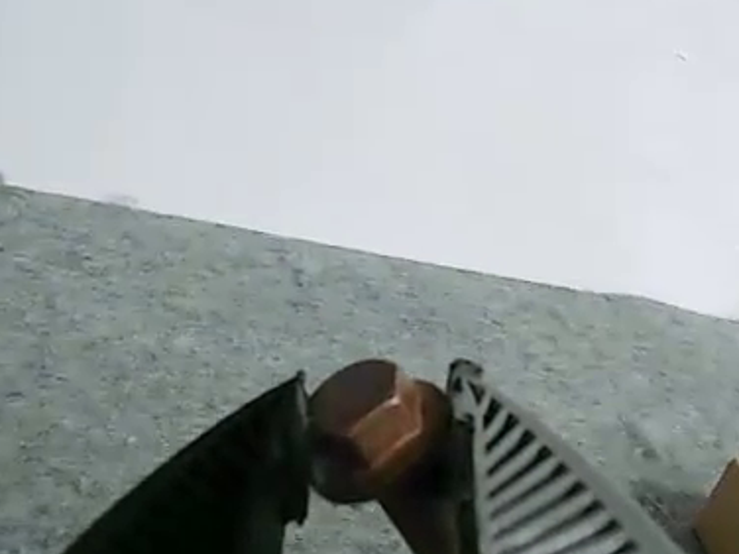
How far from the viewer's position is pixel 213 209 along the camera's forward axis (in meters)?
0.47

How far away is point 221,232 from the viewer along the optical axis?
18.35 inches

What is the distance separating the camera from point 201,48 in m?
0.42

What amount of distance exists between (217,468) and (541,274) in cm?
44.6

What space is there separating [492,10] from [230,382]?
0.23 metres

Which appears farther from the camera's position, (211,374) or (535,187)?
(535,187)

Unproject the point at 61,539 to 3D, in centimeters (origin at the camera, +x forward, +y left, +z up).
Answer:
(26.4, 9.1, -7.8)

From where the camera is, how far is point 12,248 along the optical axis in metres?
0.39

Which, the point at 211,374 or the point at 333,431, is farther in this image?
the point at 211,374

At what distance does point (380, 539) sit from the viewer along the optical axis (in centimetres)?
30.7

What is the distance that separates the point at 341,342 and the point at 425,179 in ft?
0.41

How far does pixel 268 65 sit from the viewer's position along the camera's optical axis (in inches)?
17.16

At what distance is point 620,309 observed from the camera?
0.55m

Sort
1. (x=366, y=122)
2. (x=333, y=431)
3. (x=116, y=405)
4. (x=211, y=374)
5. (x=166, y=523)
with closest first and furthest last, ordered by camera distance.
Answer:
(x=166, y=523)
(x=333, y=431)
(x=116, y=405)
(x=211, y=374)
(x=366, y=122)

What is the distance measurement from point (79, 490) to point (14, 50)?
223 mm

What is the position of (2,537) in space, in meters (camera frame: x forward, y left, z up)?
(0.258, 0.106, -0.075)

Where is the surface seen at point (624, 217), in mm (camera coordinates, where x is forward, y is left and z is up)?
(533, -153, 36)

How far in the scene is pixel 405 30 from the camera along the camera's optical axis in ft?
1.45

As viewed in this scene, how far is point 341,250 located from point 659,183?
195mm

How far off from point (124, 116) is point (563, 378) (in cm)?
25.4

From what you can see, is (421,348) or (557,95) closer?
(421,348)

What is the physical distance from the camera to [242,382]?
1.182 feet

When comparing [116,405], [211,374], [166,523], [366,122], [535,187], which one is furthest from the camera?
[535,187]
